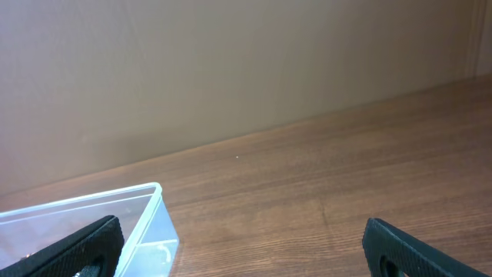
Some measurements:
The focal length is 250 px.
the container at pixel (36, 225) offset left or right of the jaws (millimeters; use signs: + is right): -306
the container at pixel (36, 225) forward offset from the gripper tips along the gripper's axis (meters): 0.20
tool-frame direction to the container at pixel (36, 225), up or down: down
